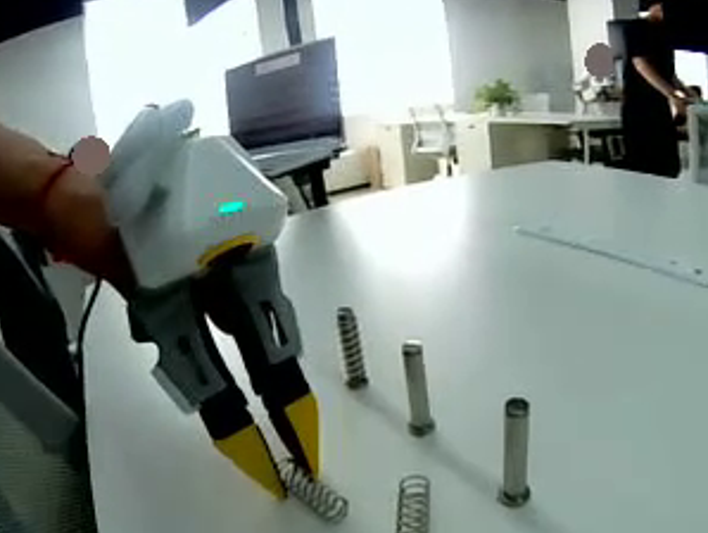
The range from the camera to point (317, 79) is 106 centimetres.
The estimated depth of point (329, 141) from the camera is 108 centimetres.
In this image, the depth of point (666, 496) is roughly 21 centimetres.
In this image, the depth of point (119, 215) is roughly 19 centimetres.
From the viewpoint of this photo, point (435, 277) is 55 centimetres away.
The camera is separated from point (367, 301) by 51 centimetres.
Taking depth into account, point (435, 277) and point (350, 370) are 22 centimetres apart.
